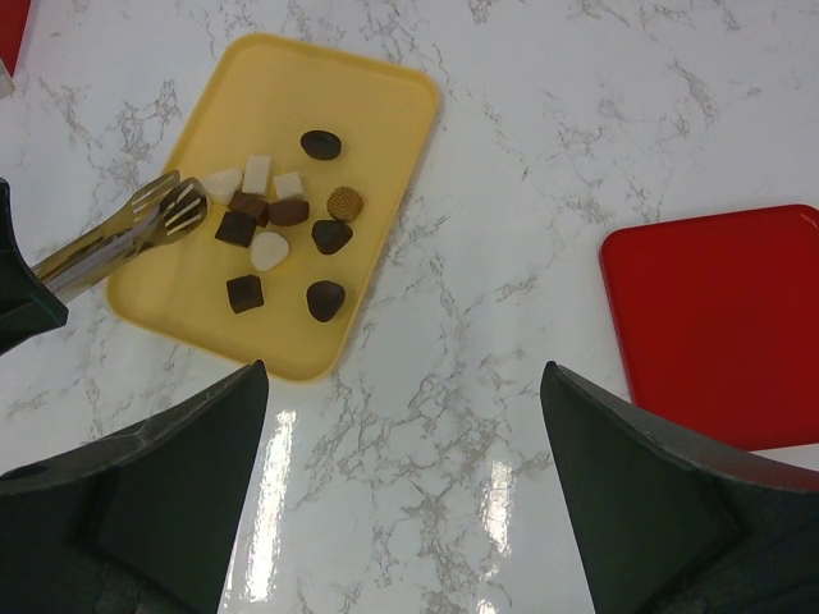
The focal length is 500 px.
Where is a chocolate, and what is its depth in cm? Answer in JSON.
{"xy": [330, 236], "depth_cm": 42.3}
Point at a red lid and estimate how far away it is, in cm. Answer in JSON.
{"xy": [714, 294], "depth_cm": 39.5}
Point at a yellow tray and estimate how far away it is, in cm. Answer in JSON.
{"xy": [277, 88], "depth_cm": 48.2}
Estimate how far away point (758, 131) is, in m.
0.44
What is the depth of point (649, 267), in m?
0.40
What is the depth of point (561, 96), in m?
0.46
